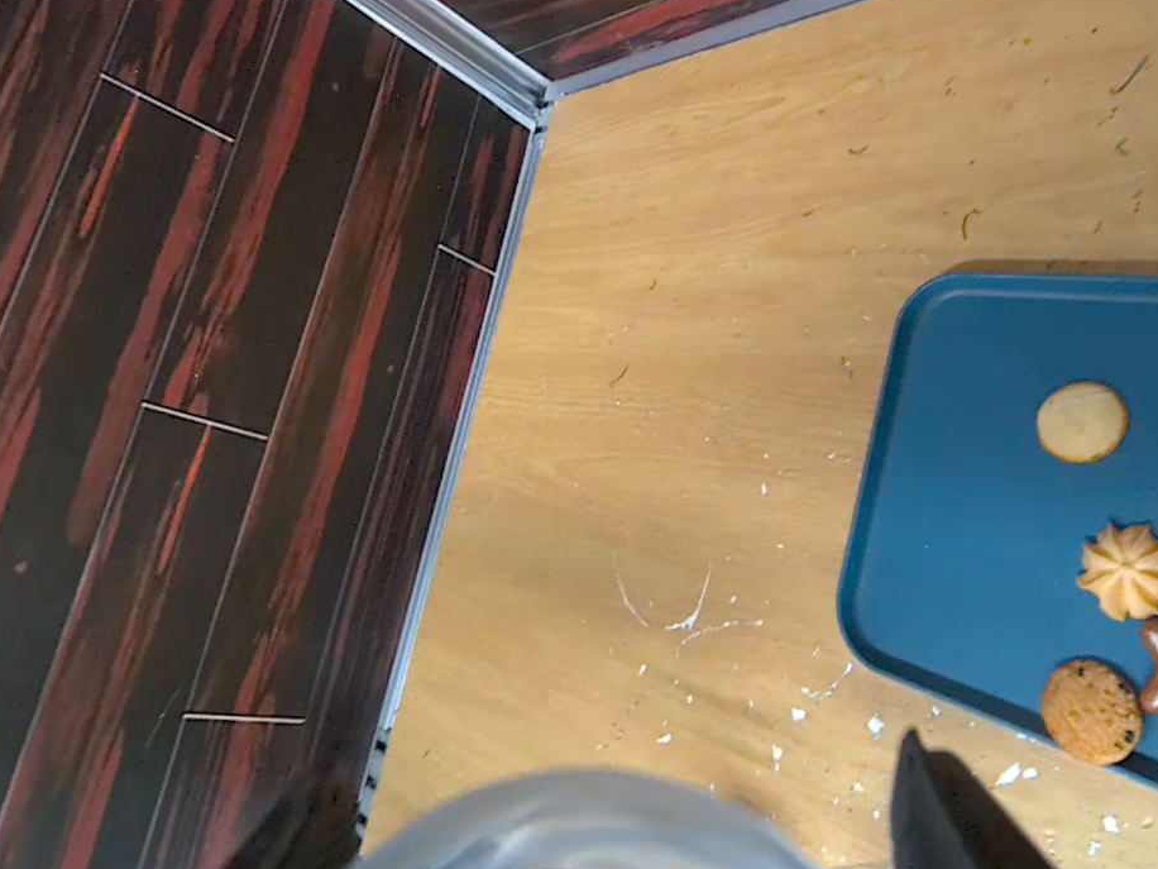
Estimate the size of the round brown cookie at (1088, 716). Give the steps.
Actual size ~ 4.1 cm
Opposite edges: (1060, 745), (1126, 679)
Size in pixels = sqrt((1126 - 1060)**2 + (745 - 679)**2) = 93 px
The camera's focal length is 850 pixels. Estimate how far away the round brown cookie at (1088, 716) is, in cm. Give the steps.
Distance from the camera = focal length * actual size / size in pixels = 850 * 4.1 / 93 = 37.5 cm
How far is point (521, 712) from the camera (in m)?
0.659
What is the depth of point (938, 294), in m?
0.519
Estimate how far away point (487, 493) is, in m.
0.776
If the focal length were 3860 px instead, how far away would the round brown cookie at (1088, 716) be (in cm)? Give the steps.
Distance from the camera = focal length * actual size / size in pixels = 3860 * 4.1 / 93 = 170.2 cm
